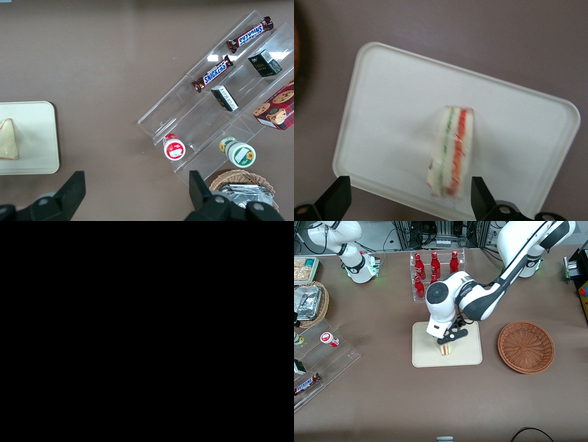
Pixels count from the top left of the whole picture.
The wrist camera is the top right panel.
I'm curious how wide the tray at 385,111 is. Roughly is fine.

Approximately 27 centimeters

How long is the tray at 385,111 please? Roughly is fine.

Approximately 39 centimeters

what depth is the tray at 385,111 at
Roughly is fine.

Approximately 37 centimeters

